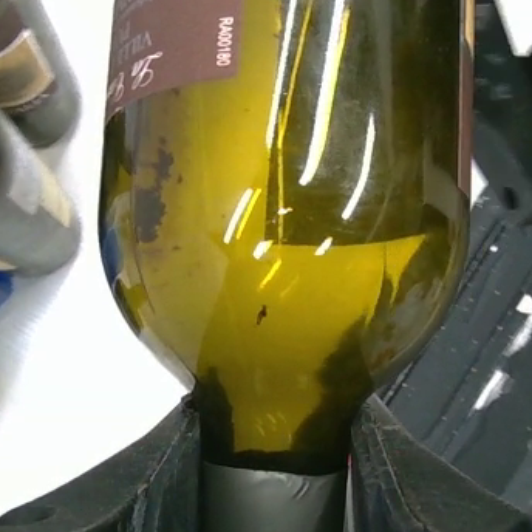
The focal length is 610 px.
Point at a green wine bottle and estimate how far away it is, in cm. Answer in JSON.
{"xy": [286, 147], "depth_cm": 9.7}
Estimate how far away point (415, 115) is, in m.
0.104
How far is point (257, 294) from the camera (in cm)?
10.1
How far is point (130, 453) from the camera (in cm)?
9.9
